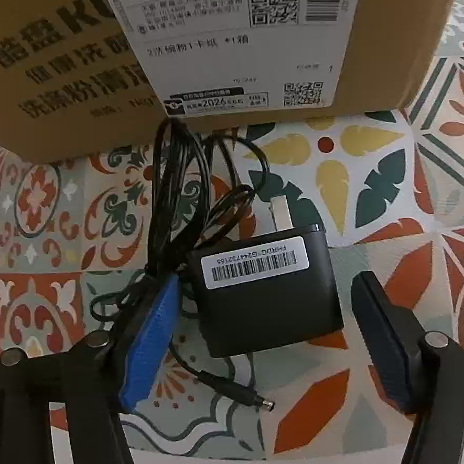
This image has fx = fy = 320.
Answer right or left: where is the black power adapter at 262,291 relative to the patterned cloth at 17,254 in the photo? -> Right
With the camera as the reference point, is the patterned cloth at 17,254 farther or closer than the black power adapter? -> Farther
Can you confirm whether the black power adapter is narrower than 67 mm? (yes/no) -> Yes
